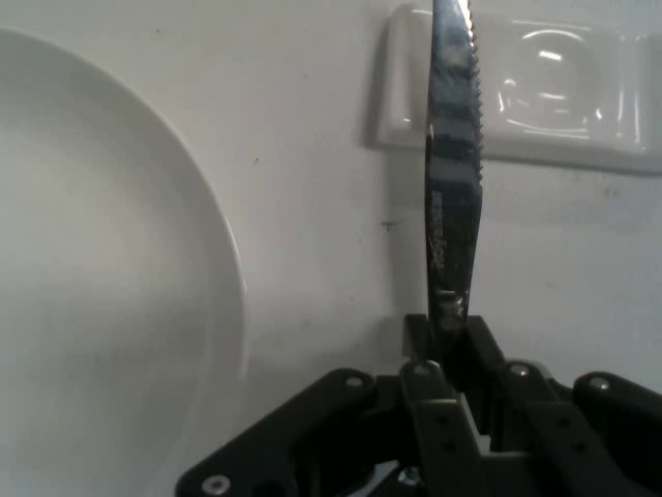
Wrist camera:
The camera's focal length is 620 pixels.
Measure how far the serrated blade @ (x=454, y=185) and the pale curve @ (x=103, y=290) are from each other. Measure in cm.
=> Approximately 11.8 cm.
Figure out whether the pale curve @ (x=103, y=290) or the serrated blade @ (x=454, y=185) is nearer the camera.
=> The serrated blade.
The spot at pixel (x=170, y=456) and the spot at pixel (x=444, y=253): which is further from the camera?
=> The spot at pixel (x=170, y=456).
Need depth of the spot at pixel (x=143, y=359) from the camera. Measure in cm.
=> Approximately 20.6 cm.
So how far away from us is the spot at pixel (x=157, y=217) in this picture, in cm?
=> Approximately 20.4 cm.
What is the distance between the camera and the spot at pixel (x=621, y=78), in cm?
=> Approximately 19.8 cm.
